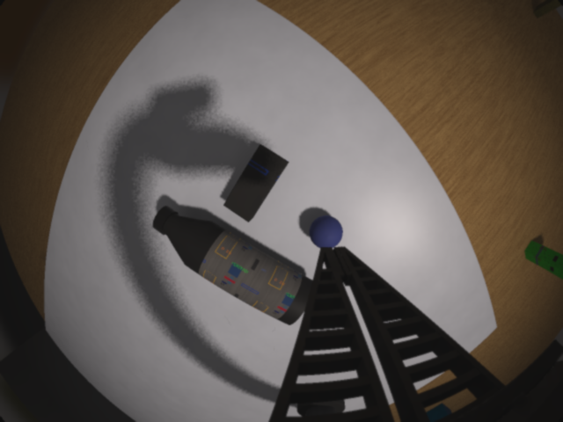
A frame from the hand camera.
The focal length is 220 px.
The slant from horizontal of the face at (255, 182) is 0 deg.
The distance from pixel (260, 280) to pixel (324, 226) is 7.6 centimetres.
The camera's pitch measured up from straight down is 13 deg.
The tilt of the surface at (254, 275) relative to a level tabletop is 35 deg.
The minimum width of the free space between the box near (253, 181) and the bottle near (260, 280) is 1.9 centimetres.
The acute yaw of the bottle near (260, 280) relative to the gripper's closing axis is 31 deg.
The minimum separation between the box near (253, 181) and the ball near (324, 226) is 5.2 centimetres.
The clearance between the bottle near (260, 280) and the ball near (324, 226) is 3.4 centimetres.
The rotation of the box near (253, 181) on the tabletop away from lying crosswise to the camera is 57 deg.
